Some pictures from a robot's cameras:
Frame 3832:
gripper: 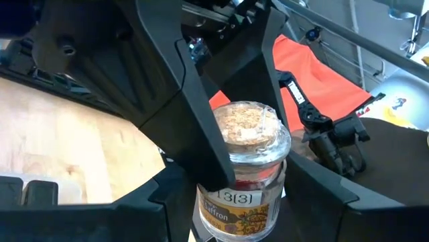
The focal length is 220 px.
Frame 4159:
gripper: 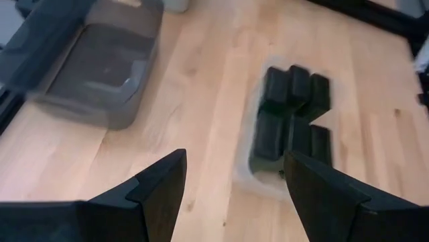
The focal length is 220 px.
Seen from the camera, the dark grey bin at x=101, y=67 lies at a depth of 33.4 cm.
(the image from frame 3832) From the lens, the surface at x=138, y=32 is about 6.8 cm away.
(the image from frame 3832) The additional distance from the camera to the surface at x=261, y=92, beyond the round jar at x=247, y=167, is 5.2 cm.
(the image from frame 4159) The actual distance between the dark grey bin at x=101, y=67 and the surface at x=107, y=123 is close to 10.8 cm.
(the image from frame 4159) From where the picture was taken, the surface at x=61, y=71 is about 31.5 cm away.
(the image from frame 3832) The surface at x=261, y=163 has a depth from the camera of 7.8 cm.
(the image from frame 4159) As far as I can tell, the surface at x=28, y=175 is 25.6 cm from the camera.
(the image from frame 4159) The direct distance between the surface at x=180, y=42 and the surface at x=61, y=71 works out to 19.4 cm.
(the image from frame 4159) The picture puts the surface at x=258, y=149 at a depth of 25.1 cm.
